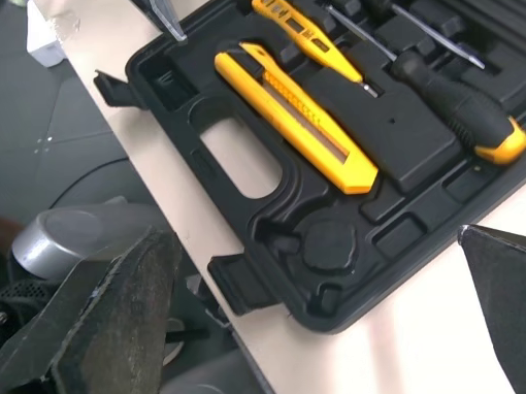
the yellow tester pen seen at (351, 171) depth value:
21.5 cm
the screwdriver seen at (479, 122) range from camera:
20.1 cm
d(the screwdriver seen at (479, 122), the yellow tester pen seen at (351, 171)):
6.8 cm
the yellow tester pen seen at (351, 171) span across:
2.7 cm
